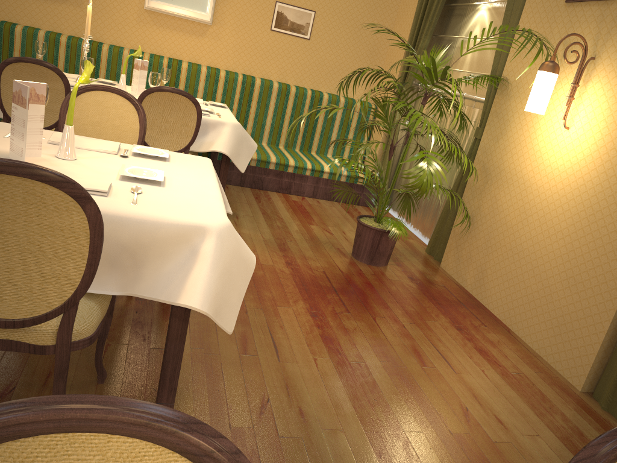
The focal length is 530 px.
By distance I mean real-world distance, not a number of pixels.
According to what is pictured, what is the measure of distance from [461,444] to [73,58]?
4.85m

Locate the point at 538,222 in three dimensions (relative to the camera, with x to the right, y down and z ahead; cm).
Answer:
(143, -5, 332)

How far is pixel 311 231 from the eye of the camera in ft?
14.6

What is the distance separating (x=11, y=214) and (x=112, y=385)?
0.97m

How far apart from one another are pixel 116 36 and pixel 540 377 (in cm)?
484

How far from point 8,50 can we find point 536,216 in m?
4.82

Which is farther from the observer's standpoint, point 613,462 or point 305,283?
point 305,283

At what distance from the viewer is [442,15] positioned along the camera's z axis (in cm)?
537

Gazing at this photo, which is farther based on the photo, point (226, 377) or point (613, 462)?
point (226, 377)

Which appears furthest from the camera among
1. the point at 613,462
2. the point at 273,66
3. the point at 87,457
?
the point at 273,66

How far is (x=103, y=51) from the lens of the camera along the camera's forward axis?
519cm

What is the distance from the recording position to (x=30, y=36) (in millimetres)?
5001

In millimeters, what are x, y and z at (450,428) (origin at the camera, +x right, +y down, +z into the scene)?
(601, 836, 2265)

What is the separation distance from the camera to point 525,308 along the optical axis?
3327 mm

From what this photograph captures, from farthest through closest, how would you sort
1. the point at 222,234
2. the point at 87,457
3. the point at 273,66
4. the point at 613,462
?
the point at 273,66, the point at 222,234, the point at 613,462, the point at 87,457

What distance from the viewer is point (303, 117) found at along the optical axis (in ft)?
12.9

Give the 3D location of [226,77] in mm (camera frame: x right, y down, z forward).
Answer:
(-845, -1593, 5529)

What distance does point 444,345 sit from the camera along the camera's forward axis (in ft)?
9.86

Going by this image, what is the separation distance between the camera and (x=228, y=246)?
1.76 m

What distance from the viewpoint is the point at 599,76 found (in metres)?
3.01

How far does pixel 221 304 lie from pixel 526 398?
176cm

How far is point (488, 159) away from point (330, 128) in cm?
241

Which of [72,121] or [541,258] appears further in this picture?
[541,258]
